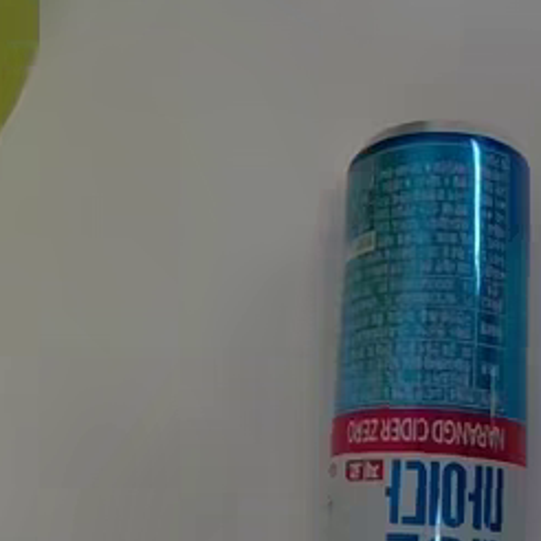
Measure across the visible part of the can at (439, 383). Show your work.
True span ≈ 4.9 cm
Opposite edges: (336, 380), (525, 386)
Span in the image = √((525 - 336)² + (386 - 380)²) = 189 px
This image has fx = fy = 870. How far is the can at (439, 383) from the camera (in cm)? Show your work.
Depth = focal length · true span / span in the image = 870 · 4.9 / 189 = 22.6 cm
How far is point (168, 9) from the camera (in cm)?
31.9
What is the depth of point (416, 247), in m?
0.224
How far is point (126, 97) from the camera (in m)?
0.313
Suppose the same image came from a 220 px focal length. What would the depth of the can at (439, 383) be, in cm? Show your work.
Depth = focal length · true span / span in the image = 220 · 4.9 / 189 = 5.7 cm
